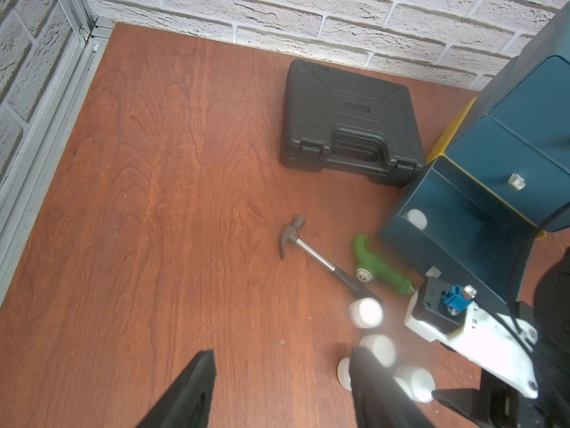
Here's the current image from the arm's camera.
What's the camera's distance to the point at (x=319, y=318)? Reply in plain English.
The image puts the point at (x=319, y=318) at a depth of 12.6 in.
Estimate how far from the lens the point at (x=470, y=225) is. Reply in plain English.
The point at (x=470, y=225) is at a depth of 16.5 in.
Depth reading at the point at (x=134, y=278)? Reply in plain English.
From the lens, the point at (x=134, y=278) is about 11.8 in away.
